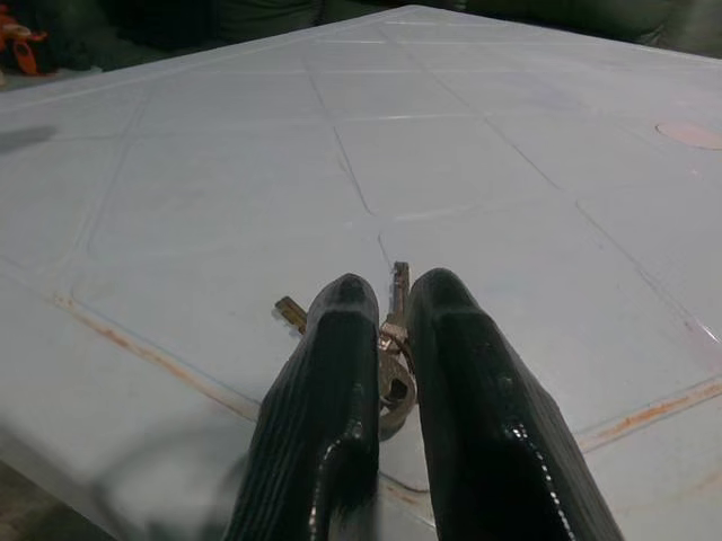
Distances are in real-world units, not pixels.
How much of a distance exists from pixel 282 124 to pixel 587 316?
198mm

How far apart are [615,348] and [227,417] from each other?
0.427 ft

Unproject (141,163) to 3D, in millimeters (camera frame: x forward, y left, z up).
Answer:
(220, 108, 48)

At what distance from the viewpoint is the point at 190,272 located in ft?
0.547

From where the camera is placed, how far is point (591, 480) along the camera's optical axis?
6.2 cm

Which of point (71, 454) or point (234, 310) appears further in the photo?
point (234, 310)

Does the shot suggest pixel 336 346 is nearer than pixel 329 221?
Yes

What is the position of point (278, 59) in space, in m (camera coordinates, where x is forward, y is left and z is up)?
(0.389, 0.073, 0.175)

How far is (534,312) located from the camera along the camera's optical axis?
16.8 centimetres

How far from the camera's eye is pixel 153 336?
143mm

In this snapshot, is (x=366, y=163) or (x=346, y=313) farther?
(x=366, y=163)

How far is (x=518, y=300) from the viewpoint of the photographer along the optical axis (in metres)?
0.172

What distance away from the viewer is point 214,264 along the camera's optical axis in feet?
0.562

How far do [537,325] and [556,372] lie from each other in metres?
0.021

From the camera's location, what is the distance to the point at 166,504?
10.5 cm

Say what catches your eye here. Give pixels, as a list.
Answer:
- keys (394, 338)

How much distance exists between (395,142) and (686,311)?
169mm

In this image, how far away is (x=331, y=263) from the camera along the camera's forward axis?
0.179 metres
